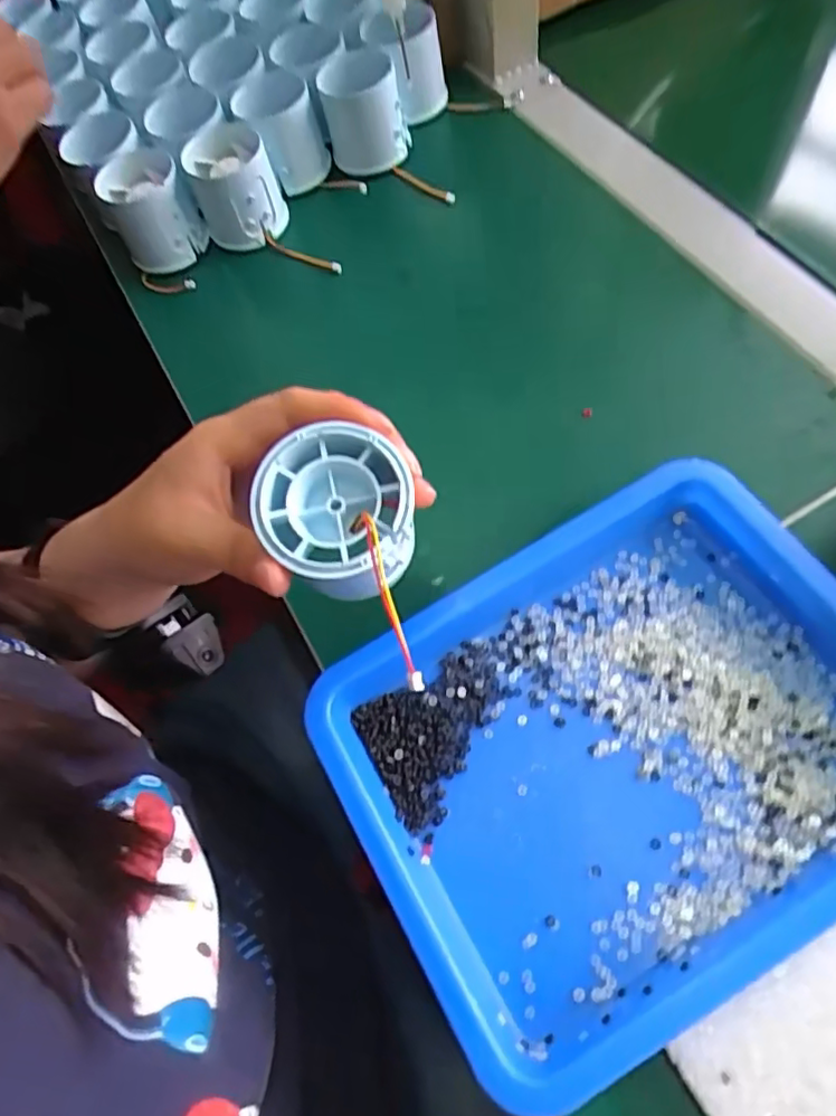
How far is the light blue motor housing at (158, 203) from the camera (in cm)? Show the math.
Endpoints: (123, 152), (182, 271)
Actual size ≈ 8.7 cm
Size in pixels = √((182 − 123)² + (271 − 152)²) = 133 px
Focal length ≈ 670 px
Distance = focal length × actual size ÷ size in pixels = 670 × 8.7 ÷ 133 = 43.8 cm
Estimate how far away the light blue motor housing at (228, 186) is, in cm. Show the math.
Endpoints: (210, 126), (259, 249)
Actual size ≈ 8.7 cm
Size in pixels = √((259 − 210)² + (249 − 126)²) = 132 px
Distance = focal length × actual size ÷ size in pixels = 670 × 8.7 ÷ 132 = 44.2 cm
